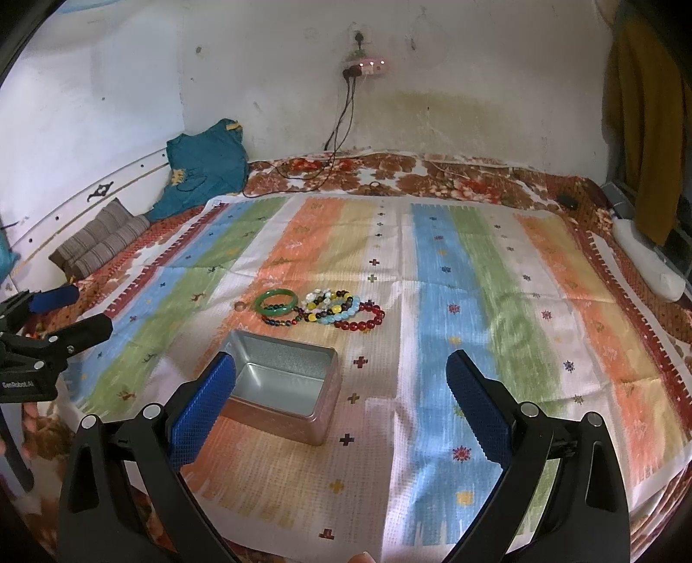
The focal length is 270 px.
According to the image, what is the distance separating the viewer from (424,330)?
1.256ft

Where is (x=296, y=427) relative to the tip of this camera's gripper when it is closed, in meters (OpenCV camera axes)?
(-0.049, 0.105, 0.102)

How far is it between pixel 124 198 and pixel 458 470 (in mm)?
1325

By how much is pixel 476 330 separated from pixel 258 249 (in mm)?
480

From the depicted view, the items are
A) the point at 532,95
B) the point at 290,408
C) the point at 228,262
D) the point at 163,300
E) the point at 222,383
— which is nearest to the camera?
the point at 222,383

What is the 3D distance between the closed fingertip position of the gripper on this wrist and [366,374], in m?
0.216

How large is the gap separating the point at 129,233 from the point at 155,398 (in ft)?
2.372

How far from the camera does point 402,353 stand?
0.343 metres

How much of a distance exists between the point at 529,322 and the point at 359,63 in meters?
1.003

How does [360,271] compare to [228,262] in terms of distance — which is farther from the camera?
[228,262]

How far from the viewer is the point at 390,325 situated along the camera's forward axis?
1.282 ft

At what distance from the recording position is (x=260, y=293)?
1.542 ft

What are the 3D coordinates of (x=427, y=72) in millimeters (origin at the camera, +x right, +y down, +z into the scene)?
(319, -813, 752)

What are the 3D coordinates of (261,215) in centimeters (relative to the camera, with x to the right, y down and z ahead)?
(-24.3, -19.9, 73.2)

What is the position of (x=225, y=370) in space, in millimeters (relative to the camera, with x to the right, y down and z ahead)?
(-50, 36, 98)

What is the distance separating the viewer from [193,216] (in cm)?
81.1

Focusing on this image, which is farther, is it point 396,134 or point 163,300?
point 396,134

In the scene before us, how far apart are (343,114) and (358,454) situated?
44.17 inches

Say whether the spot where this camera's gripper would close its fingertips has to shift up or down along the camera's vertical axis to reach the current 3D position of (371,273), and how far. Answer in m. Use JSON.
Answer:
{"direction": "up", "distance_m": 0.054}

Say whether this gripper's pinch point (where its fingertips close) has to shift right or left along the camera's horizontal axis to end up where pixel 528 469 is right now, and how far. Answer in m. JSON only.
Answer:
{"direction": "right", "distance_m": 0.044}

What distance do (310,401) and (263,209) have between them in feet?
2.077

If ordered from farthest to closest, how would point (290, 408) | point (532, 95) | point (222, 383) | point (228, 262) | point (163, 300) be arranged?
point (532, 95) → point (228, 262) → point (163, 300) → point (290, 408) → point (222, 383)

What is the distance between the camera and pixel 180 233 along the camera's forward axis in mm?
718

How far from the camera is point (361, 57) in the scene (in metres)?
0.743

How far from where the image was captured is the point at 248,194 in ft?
2.960

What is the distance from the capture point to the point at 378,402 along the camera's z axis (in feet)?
0.925
